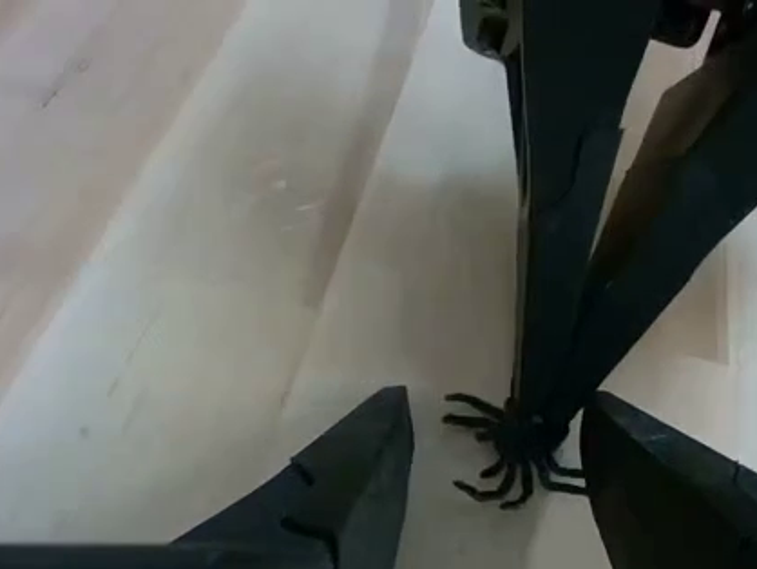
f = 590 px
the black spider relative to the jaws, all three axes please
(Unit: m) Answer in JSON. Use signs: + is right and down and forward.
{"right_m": 0.003, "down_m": 0.000, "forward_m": -0.004}
